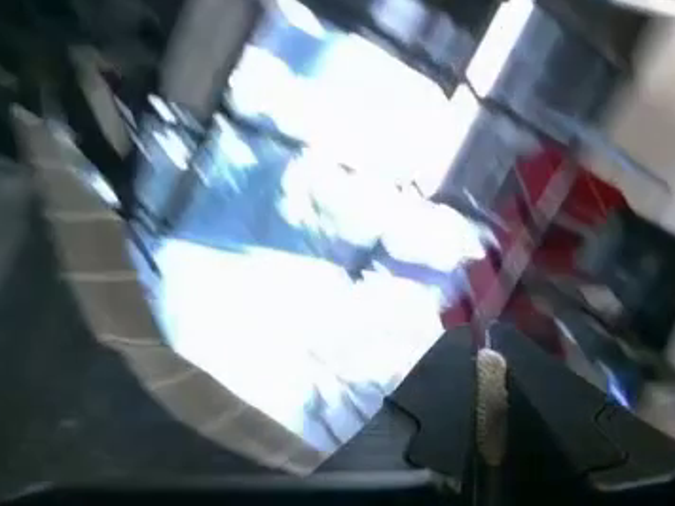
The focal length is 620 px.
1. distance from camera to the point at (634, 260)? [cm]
Roughly 226.2 cm.
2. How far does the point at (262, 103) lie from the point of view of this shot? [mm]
Roughly 3174 mm.
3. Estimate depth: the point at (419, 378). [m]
Roughly 0.080 m.
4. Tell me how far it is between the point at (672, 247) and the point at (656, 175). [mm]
Roughly 2169 mm.
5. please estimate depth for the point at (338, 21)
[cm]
Roughly 310.0 cm.
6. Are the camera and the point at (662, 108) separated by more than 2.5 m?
Yes.
